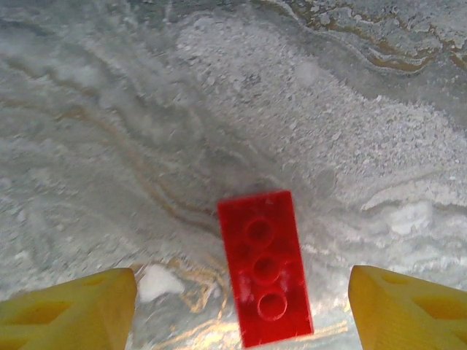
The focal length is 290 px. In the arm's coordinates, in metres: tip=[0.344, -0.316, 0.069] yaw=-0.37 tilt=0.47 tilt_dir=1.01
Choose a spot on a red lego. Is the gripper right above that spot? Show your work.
Red lego: at (266, 265)
Where the gripper would land: (234, 259)
Offset right in the image ≈ 0.013 m
Offset up in the image ≈ -0.003 m
Image right, in the arm's axes = (cos(yaw), sin(yaw)) = (cos(-0.37), sin(-0.37)) = (0.932, -0.362)
Image up, in the arm's axes = (-sin(yaw), cos(yaw)) = (0.362, 0.932)
Move = offset right × image right + offset up × image up = 0.013 × (0.932, -0.362) + (-0.003) × (0.362, 0.932) = (0.011, -0.008) m
Goal = tip + move = (0.344, -0.316) + (0.011, -0.008) = (0.355, -0.324) m
Distance to move = √(0.011² + (-0.008)²) = 0.014 m
Lined up (within 0.02 m)? 0.014 < 0.02, so yes
